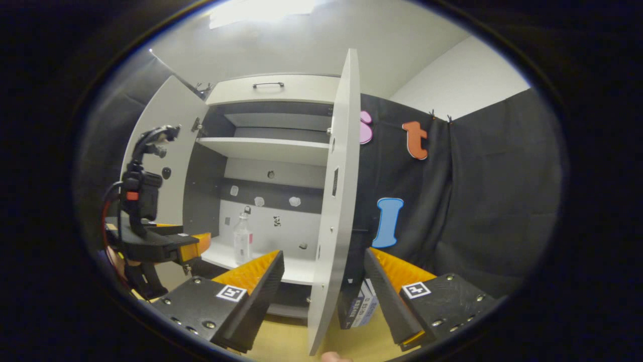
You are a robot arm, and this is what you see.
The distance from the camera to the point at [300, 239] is 69.2cm.
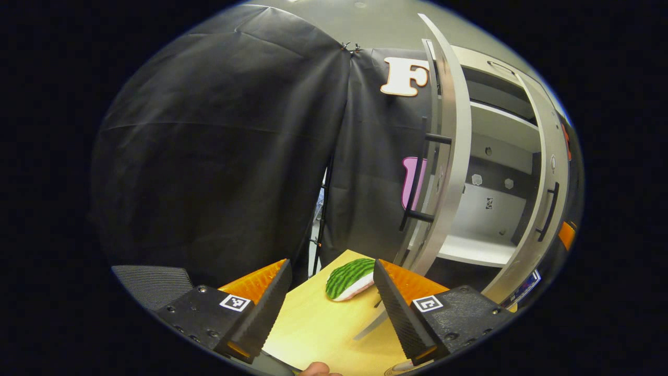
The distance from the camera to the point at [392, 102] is 63.8cm.
